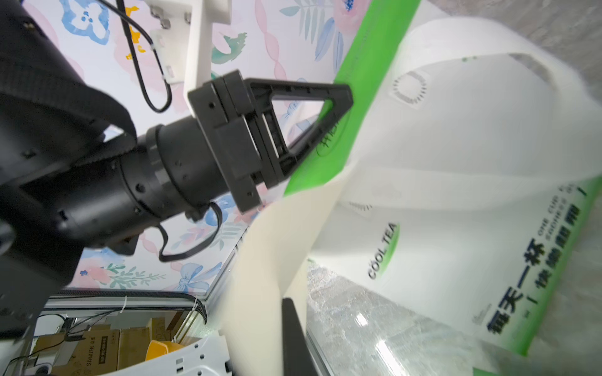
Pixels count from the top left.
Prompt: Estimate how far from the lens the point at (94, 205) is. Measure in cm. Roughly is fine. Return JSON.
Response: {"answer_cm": 12}

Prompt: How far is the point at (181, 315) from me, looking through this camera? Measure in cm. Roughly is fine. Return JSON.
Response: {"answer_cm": 77}

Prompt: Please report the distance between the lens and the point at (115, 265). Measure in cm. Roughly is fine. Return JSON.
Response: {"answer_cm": 51}

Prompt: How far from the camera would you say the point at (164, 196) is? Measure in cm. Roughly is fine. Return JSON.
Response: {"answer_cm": 13}

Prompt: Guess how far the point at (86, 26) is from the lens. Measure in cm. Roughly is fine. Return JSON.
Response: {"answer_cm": 30}

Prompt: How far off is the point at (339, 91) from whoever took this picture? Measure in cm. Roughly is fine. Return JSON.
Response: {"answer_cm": 15}

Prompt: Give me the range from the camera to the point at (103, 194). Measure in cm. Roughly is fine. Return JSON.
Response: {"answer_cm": 12}

